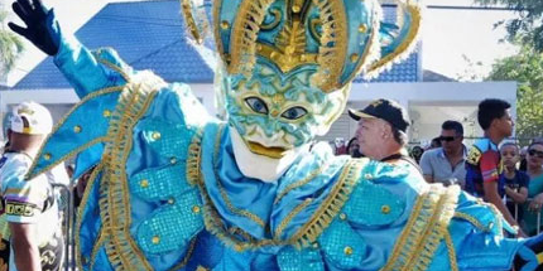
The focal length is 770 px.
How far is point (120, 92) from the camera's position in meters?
2.45

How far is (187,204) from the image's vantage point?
7.67 feet

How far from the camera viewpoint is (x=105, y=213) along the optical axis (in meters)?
2.38

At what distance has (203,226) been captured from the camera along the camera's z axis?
235 cm

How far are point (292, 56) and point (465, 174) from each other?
3.85 meters

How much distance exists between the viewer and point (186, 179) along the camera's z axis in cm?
237

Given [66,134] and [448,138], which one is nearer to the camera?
[66,134]

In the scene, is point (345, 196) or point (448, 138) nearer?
point (345, 196)

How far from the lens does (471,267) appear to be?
2.16m

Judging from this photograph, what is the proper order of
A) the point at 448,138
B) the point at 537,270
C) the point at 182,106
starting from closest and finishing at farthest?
the point at 537,270 < the point at 182,106 < the point at 448,138

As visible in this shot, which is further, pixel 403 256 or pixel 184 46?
pixel 184 46

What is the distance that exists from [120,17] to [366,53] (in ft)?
76.0

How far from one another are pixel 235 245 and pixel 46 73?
882 inches

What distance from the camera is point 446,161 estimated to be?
6062 mm

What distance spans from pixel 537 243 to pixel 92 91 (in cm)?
140

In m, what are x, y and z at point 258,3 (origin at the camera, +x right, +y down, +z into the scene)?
(-0.04, -0.36, 2.14)

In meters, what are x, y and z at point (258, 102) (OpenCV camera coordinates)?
(-0.04, -0.09, 2.18)

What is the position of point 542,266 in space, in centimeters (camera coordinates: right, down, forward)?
(72, 35, 209)

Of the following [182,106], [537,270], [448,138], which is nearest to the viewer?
[537,270]

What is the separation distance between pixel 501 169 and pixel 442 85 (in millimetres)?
12272

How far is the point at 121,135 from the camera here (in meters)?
2.40

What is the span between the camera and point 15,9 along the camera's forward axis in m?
2.29

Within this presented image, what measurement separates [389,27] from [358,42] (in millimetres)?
314
